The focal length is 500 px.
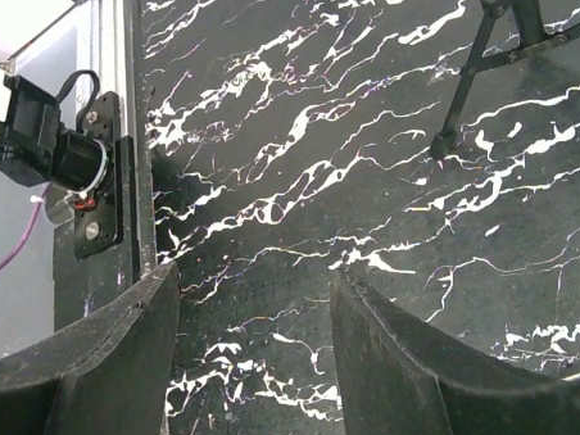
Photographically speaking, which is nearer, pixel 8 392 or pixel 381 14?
pixel 8 392

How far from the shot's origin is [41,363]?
2.92 inches

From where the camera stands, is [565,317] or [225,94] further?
[225,94]

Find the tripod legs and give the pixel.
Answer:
(515, 25)

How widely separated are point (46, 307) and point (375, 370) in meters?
0.54

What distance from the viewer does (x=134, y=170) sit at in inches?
21.07

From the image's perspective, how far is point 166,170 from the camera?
509 millimetres

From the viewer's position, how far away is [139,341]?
3.89 inches

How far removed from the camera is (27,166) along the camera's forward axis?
0.46 meters

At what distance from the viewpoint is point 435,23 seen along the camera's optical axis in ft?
1.29

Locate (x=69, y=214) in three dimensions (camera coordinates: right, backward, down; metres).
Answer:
(-0.258, -0.574, -0.003)

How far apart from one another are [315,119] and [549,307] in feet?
0.74

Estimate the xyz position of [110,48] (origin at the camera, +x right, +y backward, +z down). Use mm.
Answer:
(-230, -628, -218)

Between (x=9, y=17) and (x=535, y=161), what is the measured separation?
0.74 metres

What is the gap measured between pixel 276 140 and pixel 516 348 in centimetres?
24.7

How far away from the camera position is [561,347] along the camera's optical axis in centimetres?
29.3

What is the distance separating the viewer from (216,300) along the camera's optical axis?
42.9 centimetres

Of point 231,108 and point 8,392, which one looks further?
point 231,108
